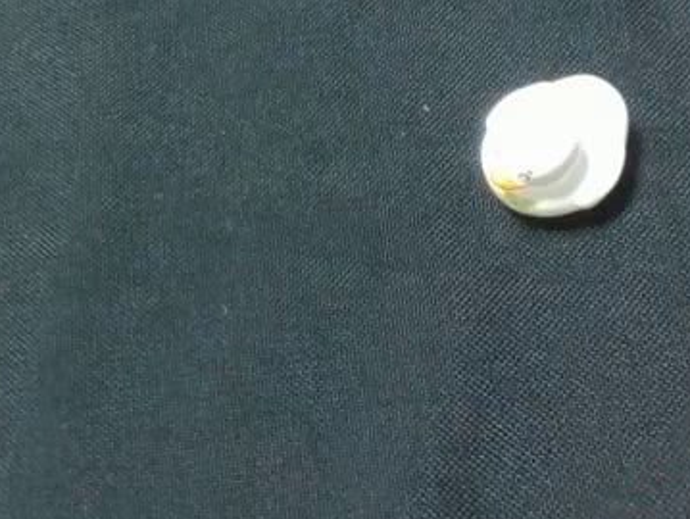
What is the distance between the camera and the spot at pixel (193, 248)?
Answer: I'd estimate 40.7 centimetres.
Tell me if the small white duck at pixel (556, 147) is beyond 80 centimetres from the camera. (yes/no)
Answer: no
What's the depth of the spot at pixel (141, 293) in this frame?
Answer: 40.4 centimetres.
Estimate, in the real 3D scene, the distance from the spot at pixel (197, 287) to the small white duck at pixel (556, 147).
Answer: My estimate is 13.0 centimetres.
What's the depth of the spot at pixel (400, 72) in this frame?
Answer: Somewhere near 42.1 centimetres.
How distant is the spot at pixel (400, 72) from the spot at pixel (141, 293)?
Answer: About 12.2 centimetres, straight-line.
